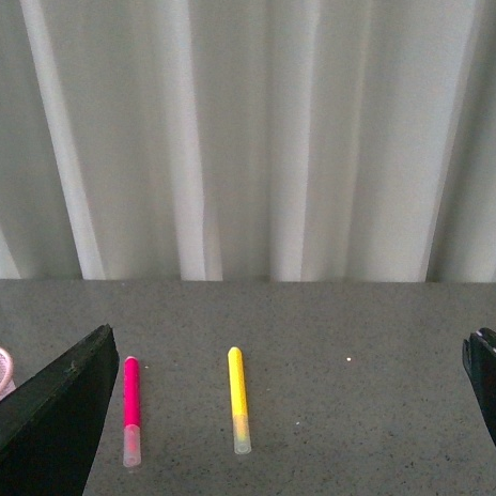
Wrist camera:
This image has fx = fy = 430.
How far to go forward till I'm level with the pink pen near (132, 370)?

26.9 centimetres

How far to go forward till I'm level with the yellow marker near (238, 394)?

23.3 centimetres

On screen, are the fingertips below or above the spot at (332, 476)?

Above

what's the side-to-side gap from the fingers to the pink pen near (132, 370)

Left 14.2 centimetres

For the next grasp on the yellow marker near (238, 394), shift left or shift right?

Left

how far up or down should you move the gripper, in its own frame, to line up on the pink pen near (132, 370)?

Down 29.5 centimetres

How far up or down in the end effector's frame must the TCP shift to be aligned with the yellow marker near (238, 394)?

Down 29.2 centimetres

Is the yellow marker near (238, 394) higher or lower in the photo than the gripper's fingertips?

Lower

